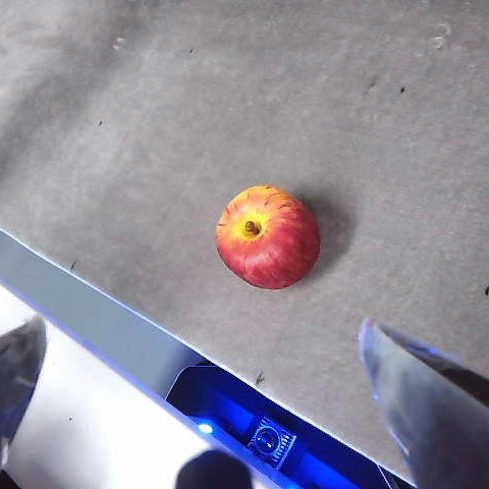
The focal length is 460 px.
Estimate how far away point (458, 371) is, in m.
0.101
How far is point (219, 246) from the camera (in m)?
0.324
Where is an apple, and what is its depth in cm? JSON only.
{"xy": [268, 236], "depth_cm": 30.1}
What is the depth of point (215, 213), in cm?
40.0
